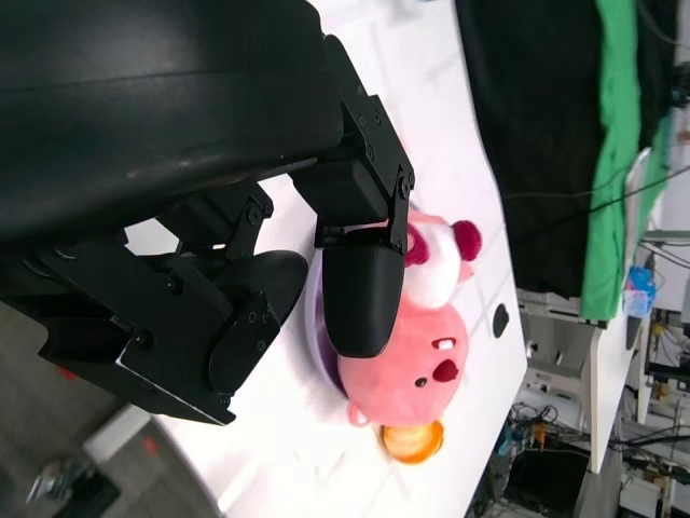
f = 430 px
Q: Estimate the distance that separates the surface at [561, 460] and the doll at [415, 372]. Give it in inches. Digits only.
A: 117.2
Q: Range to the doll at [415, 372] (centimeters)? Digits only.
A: 33.2
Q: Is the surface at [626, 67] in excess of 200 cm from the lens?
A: no
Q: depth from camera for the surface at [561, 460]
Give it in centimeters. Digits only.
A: 272.3
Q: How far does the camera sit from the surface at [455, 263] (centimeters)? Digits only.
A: 34.0
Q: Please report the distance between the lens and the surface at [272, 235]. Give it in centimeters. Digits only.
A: 32.7
